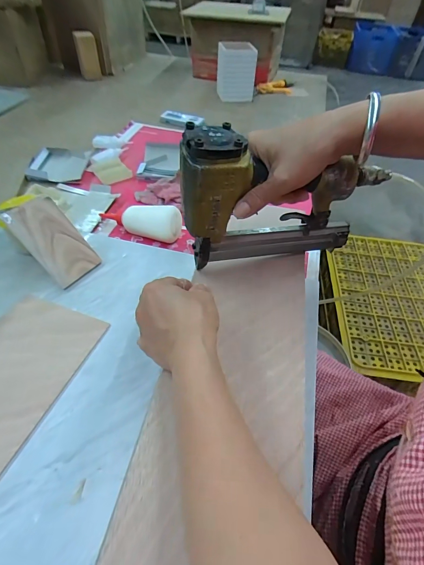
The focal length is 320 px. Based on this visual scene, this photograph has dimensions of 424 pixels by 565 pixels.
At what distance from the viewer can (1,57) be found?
3.373ft

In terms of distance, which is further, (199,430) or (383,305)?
(383,305)

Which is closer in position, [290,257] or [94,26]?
[290,257]

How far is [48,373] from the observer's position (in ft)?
1.279

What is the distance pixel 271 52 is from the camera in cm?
109.2

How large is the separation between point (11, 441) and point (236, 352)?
0.832 feet

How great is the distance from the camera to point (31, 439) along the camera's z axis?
13.39 inches

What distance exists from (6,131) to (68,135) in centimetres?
15.0

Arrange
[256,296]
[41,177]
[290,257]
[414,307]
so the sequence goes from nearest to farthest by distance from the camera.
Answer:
1. [256,296]
2. [290,257]
3. [41,177]
4. [414,307]

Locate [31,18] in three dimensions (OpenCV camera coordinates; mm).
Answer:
(-599, -881, 1064)

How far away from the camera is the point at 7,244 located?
0.549 meters

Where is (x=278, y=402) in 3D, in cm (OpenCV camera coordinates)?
(6.3, 11.3, 30.0)

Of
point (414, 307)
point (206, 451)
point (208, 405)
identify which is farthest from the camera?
point (414, 307)

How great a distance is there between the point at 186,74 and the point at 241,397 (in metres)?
1.330

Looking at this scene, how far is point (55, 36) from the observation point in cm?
111.6

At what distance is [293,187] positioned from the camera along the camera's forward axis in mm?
309

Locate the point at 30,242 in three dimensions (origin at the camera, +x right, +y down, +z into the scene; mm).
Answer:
(-261, -58, 464)

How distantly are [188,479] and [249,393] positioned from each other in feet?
0.418

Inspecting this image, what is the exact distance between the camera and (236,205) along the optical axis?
1.067ft

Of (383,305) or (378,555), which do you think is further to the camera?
(383,305)

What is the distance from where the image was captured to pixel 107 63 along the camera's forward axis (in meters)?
1.263

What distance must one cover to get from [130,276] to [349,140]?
1.153ft

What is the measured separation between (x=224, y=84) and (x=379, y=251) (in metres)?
0.809
